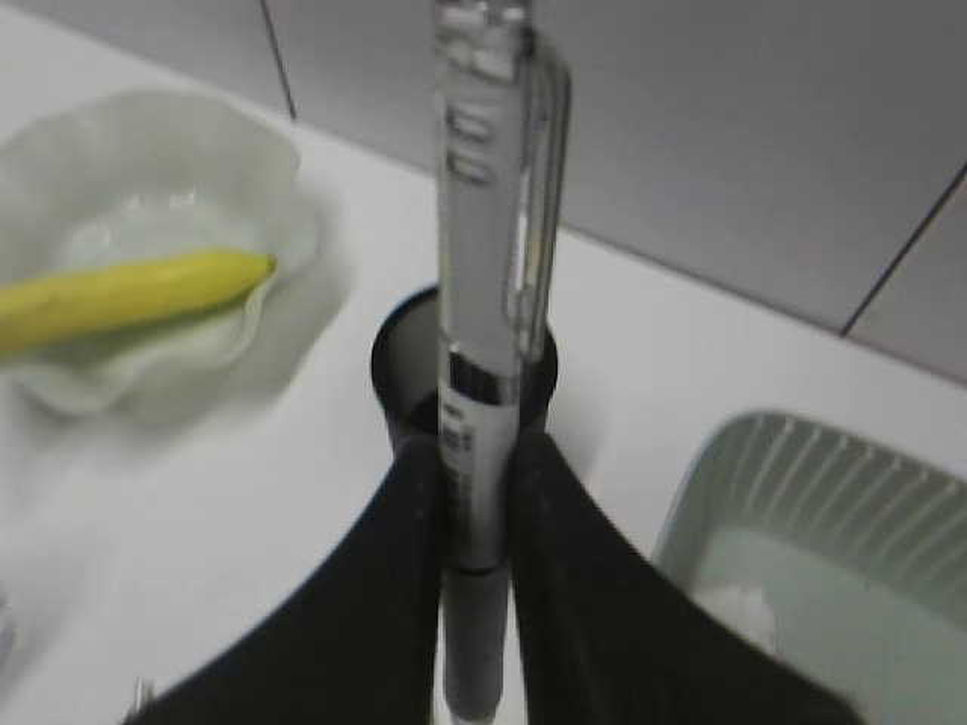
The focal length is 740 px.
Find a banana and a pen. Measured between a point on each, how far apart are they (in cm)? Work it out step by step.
Banana: at (58, 308), depth ≈ 39.9 cm
Pen: at (502, 76), depth ≈ 8.2 cm
Offset in the image plane ≈ 23.1 cm
Depth offset = 39.9 - 8.2 = 31.7 cm
Straight-line distance = sqrt(offset in the image plane^2 + depth offset^2) = sqrt(23.1^2 + 31.7^2) = 39.2 cm
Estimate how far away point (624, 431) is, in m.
0.407
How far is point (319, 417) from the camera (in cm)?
41.1
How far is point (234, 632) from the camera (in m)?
0.353
